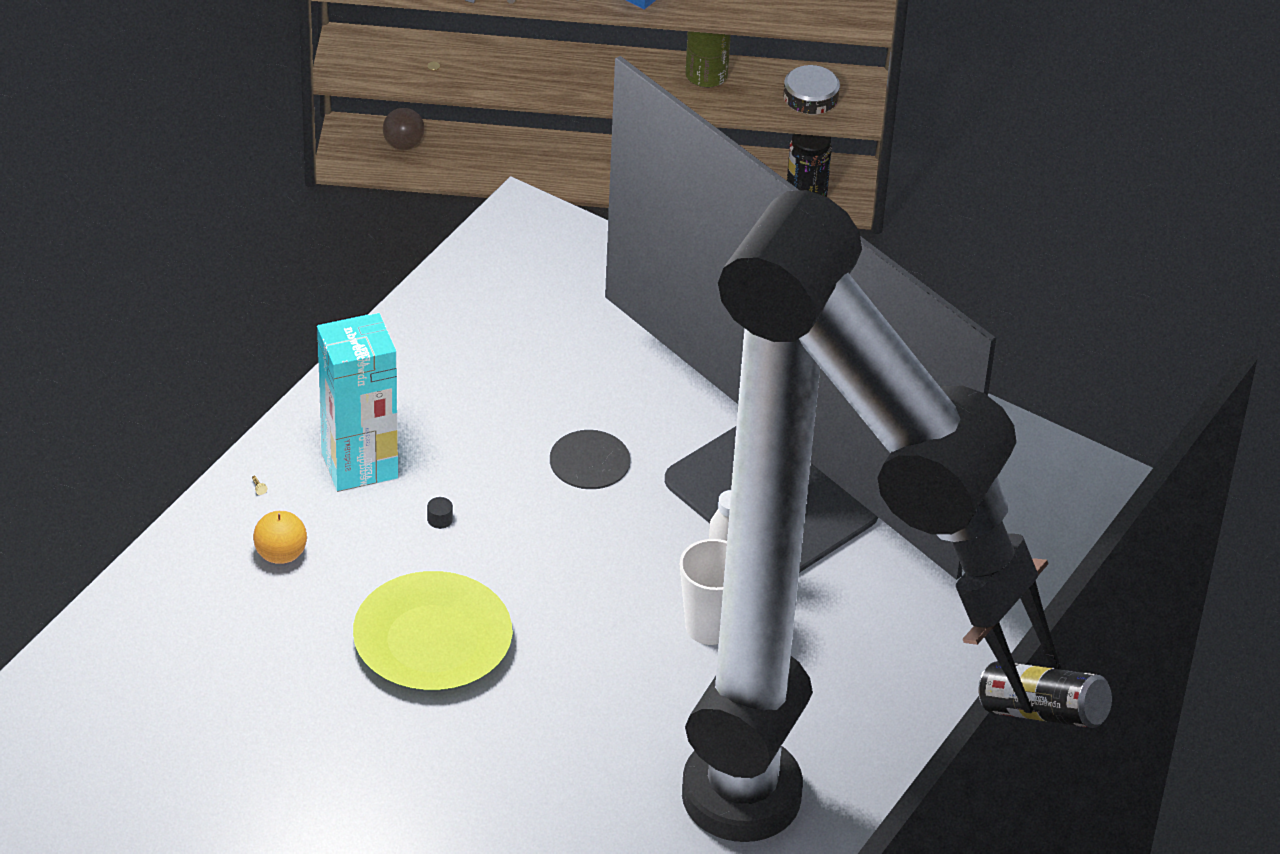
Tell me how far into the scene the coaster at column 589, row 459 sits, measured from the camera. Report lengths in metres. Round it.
4.4
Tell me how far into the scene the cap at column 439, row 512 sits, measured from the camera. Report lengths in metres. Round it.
4.3
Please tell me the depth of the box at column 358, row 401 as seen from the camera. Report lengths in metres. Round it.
4.2
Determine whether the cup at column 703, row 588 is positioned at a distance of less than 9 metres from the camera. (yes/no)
Yes
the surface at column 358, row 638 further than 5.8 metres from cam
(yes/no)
No
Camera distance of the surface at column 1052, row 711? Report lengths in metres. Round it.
3.7
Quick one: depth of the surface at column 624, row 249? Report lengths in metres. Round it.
4.3
